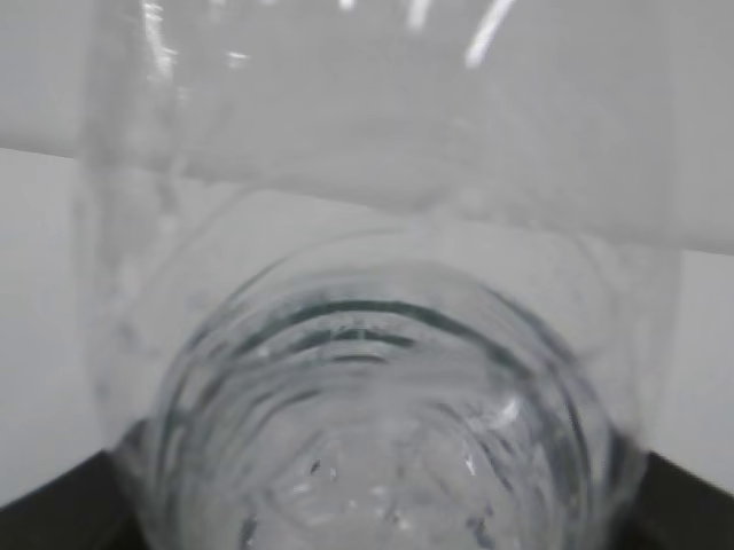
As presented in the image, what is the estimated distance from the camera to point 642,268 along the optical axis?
0.368 meters

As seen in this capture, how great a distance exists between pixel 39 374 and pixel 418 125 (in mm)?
267

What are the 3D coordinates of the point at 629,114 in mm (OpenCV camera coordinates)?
(173, -94, 378)

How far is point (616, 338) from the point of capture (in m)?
0.316

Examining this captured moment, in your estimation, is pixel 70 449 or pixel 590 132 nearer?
pixel 70 449

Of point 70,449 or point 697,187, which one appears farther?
point 697,187

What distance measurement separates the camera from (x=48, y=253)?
376mm

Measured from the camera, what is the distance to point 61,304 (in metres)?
0.334

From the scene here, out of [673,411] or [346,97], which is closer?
[673,411]

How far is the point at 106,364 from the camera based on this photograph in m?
0.290

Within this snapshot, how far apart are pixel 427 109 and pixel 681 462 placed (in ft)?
0.821

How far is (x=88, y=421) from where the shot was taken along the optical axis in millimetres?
264

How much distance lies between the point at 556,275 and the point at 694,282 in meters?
0.090

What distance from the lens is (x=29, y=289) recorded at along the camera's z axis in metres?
0.344

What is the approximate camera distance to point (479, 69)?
375 mm

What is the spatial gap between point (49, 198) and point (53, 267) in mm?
100

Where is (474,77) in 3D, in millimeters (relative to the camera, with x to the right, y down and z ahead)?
(70, -118, 376)
